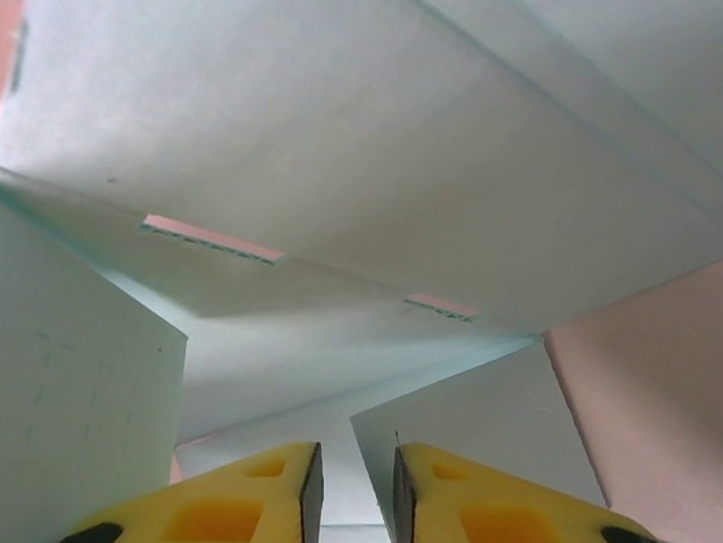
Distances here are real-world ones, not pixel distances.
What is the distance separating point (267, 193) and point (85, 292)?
0.099 feet

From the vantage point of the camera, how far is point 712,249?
86 millimetres

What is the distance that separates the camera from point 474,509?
69 mm

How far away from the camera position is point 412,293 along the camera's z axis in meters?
0.093

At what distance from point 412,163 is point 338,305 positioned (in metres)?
0.040

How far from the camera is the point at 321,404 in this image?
6.62 inches

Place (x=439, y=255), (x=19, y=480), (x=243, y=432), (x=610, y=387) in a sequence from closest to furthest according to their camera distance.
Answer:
(x=19, y=480), (x=439, y=255), (x=610, y=387), (x=243, y=432)

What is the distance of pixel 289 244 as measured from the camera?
0.075 m

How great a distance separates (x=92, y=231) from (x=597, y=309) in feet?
0.293

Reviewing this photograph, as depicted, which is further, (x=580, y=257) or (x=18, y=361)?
(x=580, y=257)

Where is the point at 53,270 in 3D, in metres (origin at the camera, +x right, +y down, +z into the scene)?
(-0.039, 0.000, 0.067)

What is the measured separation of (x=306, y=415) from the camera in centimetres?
17.4

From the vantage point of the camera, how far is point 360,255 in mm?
79

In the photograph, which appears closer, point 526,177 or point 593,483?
point 526,177

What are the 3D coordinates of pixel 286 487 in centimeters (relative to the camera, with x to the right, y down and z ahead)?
(-1.0, 2.9, 7.2)

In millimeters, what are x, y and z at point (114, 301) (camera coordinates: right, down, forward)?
(-36, 4, 78)

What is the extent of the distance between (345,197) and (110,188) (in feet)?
0.090

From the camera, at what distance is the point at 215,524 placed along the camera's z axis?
0.232ft

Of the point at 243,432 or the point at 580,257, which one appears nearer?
the point at 580,257

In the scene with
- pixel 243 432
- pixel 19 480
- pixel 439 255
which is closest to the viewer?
pixel 19 480

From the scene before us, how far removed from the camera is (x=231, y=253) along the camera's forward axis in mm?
76
